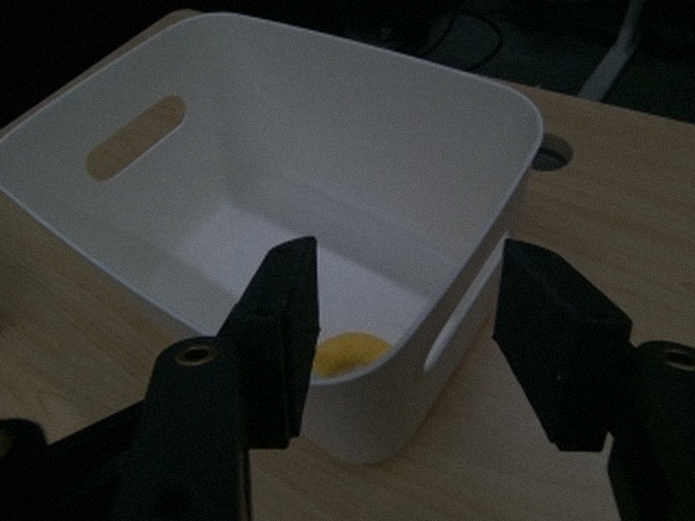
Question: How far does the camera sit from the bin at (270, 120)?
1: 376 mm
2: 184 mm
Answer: 1

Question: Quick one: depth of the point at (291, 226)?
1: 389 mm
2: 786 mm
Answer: 1

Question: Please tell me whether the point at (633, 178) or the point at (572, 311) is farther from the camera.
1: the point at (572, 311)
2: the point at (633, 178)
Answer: 2

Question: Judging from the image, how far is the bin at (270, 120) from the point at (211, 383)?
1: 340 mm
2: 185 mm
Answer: 1

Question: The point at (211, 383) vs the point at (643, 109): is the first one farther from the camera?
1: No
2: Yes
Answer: 1

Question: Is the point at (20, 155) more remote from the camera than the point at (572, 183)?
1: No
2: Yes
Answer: 1

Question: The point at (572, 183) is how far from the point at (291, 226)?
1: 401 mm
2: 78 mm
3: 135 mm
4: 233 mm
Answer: 4

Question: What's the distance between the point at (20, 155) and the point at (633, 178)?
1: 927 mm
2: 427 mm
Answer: 2

